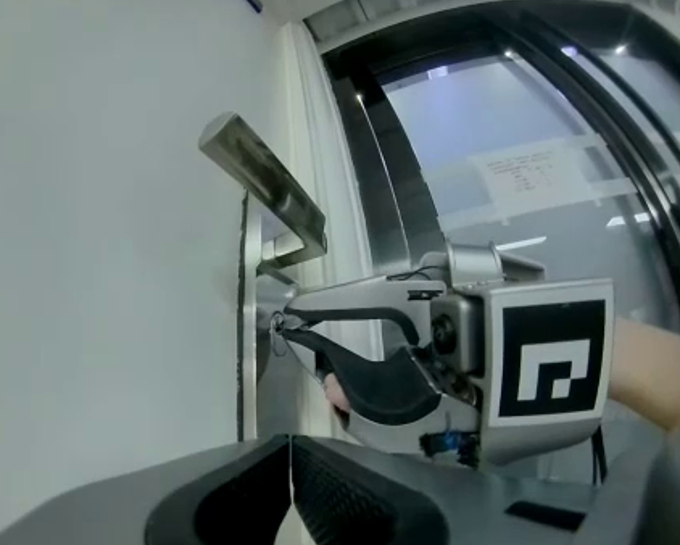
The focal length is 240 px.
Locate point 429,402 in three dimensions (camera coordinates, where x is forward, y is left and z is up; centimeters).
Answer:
(9.4, -4.0, -5.3)

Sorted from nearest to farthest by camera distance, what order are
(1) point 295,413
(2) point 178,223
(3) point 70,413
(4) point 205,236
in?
1. (3) point 70,413
2. (2) point 178,223
3. (4) point 205,236
4. (1) point 295,413

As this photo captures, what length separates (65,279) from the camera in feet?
0.214

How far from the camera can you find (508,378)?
0.076 meters

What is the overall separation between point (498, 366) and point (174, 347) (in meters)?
0.153

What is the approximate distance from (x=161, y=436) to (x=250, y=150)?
15.6 cm

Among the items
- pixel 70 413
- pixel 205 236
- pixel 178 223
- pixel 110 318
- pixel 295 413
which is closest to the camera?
pixel 70 413

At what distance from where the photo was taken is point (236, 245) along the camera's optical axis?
0.187 meters

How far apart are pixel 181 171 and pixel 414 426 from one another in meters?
0.210

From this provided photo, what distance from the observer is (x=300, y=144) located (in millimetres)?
350

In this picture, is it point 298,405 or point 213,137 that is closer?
point 213,137

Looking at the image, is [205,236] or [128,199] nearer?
[128,199]

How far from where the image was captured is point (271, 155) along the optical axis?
0.127 metres

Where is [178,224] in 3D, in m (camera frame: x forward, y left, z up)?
(0.136, 0.102, 0.035)

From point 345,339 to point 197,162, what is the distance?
22.2 cm

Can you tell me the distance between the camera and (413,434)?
9.1 centimetres

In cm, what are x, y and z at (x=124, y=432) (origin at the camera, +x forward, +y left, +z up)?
(6.8, 9.7, -7.1)

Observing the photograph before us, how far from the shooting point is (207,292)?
146mm

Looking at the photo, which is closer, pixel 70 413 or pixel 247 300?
pixel 70 413

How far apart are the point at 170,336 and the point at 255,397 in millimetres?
75

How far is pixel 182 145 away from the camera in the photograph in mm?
155

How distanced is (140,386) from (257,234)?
0.482 feet

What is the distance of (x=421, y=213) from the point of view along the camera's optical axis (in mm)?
720
